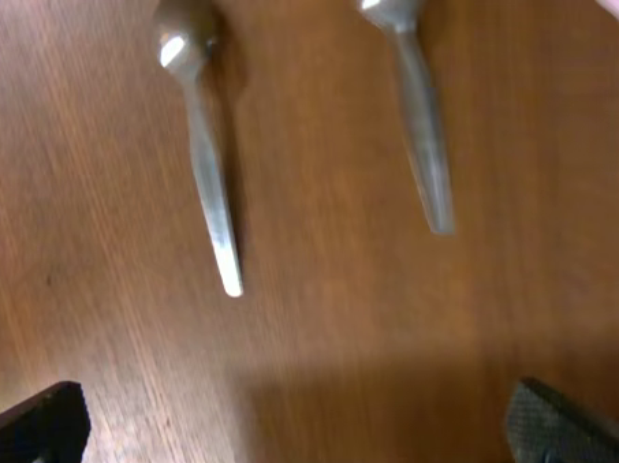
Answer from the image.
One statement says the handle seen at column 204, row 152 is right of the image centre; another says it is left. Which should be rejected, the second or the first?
The first.
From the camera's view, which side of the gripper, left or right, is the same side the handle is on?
Left.
